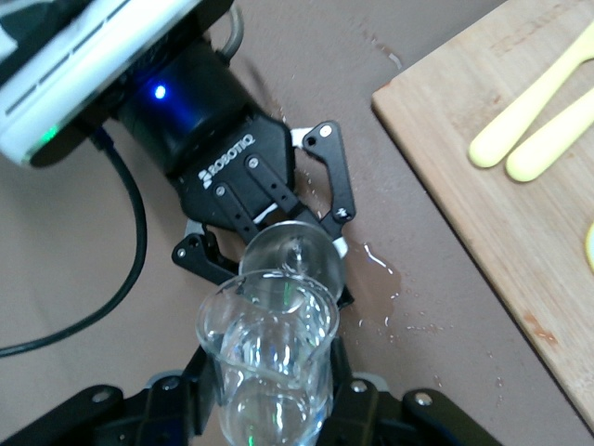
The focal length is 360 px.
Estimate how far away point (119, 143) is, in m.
0.33
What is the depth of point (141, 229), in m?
0.25
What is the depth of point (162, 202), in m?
0.32
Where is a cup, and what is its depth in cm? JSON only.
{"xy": [266, 327], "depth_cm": 13.9}
